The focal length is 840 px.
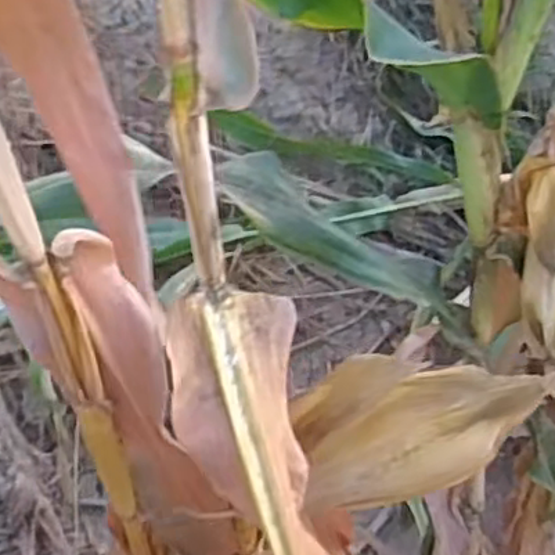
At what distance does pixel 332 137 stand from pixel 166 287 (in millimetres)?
675

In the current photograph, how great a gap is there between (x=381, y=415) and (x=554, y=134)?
47.6cm

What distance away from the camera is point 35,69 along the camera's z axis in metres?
0.508

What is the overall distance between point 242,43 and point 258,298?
140mm

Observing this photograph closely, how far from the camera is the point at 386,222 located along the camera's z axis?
74.31 inches

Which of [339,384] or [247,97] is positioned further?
[339,384]

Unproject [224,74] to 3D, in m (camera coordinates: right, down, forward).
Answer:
(-0.023, -0.091, 0.377)

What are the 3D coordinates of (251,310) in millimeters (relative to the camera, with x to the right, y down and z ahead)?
(-14, 18, 449)

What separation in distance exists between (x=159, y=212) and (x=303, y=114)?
0.426 metres

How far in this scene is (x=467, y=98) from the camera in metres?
0.699

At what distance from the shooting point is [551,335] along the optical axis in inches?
29.68

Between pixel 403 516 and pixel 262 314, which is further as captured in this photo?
pixel 403 516

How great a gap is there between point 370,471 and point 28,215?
0.244 m

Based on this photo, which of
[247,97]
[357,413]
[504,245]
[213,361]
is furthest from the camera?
[504,245]

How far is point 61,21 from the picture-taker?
0.500 metres

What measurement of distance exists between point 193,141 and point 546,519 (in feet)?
3.291

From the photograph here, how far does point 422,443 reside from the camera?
484mm

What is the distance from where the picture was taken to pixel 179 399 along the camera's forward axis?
1.414ft

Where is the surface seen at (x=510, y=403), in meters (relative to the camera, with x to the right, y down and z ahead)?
(0.134, 0.072, 0.476)

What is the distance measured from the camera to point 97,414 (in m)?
0.555

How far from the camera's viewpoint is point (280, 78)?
199.6 centimetres

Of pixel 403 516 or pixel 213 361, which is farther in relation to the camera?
pixel 403 516

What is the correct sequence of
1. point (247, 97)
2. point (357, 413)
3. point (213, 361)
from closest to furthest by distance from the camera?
point (247, 97) → point (213, 361) → point (357, 413)
